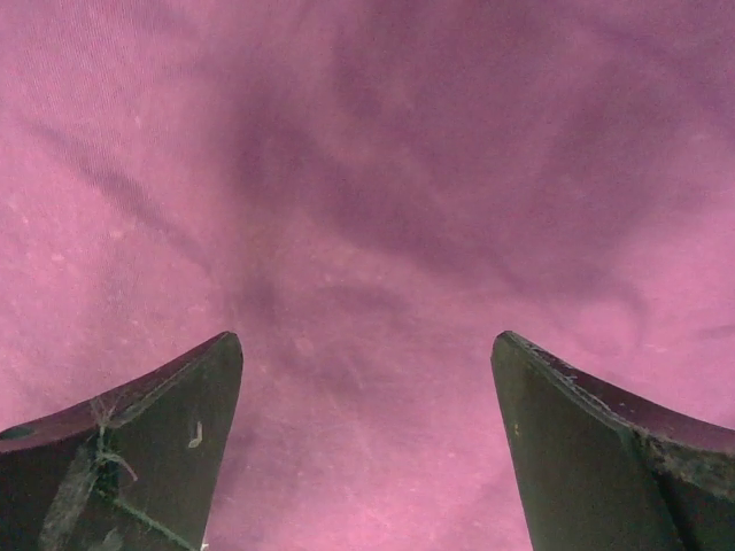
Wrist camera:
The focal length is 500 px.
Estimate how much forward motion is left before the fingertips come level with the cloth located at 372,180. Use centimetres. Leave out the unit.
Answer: 5.5
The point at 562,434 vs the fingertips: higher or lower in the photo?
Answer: lower
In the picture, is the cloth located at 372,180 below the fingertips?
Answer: no
